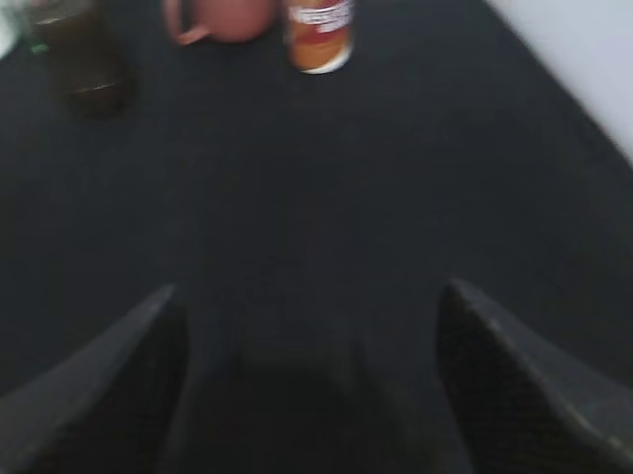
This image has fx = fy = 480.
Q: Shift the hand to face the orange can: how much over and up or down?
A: right 0.011 meters and up 0.046 meters
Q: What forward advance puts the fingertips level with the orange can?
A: approximately 0.324 meters
